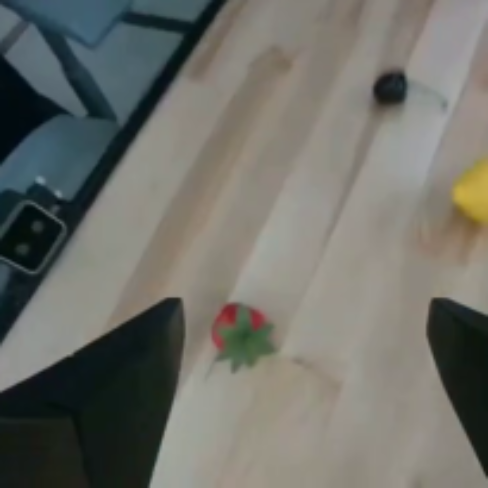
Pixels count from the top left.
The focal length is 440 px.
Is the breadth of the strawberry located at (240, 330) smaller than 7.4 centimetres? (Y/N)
Y.
